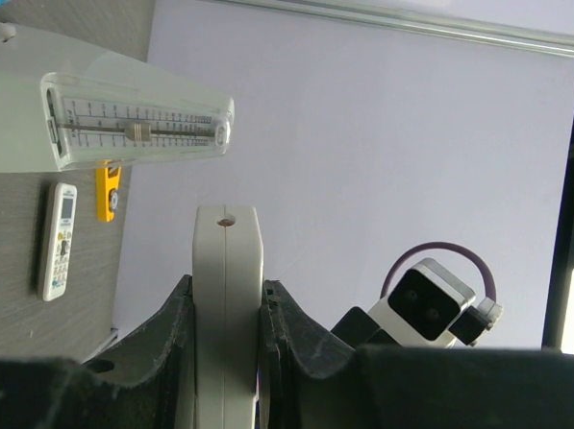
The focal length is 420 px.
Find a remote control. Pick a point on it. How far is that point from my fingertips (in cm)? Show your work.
Where the fingertips would meet: at (232, 282), depth ≈ 14.9 cm
Remote control: at (63, 192), depth ≈ 45.4 cm
Forward = object depth - fingertip depth = 45.4 - 14.9 = 30.5 cm
Right of the fingertips ≈ -19.1 cm
Down from the fingertips ≈ -6.1 cm
Total distance = √(forward² + right² + down²) = √(30.5² + (-19.1)² + (-6.1)²) = 36.5 cm
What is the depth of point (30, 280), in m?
0.449
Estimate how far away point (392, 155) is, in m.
0.869
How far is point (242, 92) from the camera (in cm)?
86.2
